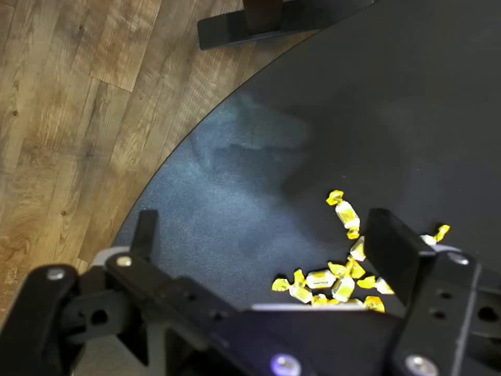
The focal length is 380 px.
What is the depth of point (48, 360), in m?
0.079
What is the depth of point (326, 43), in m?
0.370
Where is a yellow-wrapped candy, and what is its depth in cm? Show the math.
Position in the image: (345, 212)
Edges: (332, 192), (358, 235)
Size in pixels = √((358 − 332)² + (235 − 192)²) = 50 px
True size ≈ 5.2 cm
Distance from the camera = focal length × true size ÷ size in pixels = 380 × 5.2 ÷ 50 = 39.5 cm
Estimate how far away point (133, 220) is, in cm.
43.2
